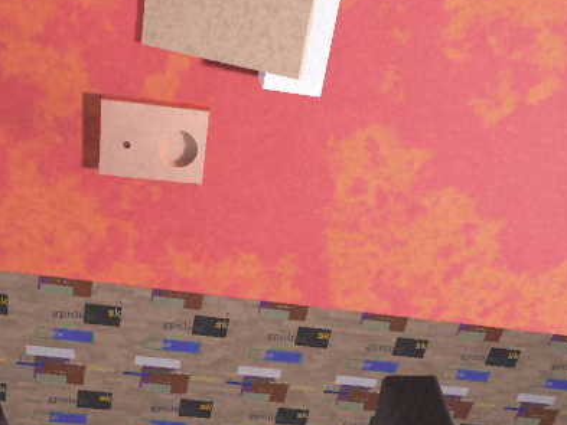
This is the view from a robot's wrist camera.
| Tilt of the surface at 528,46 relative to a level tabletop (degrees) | 0 degrees |
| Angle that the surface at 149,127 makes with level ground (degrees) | 0 degrees |
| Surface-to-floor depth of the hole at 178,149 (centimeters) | 1.0 centimetres |
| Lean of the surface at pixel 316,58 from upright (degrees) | 90 degrees |
